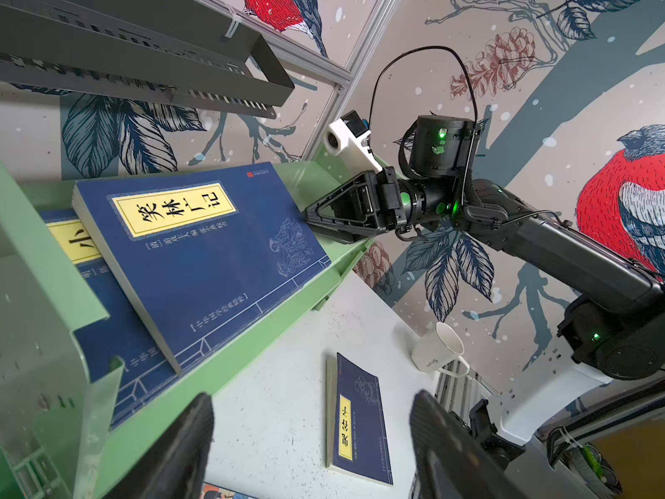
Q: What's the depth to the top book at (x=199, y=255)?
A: about 8.1 inches
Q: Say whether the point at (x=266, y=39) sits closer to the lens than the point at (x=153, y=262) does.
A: no
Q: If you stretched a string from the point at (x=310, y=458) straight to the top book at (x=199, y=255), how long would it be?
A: about 15.9 inches
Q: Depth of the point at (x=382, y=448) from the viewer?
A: about 20.8 inches
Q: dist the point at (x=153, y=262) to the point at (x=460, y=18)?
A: about 31.9 inches
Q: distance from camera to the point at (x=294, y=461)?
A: about 17.3 inches
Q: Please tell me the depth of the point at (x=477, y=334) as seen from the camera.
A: about 33.0 inches
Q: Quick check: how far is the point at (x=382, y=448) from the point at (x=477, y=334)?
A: about 18.0 inches
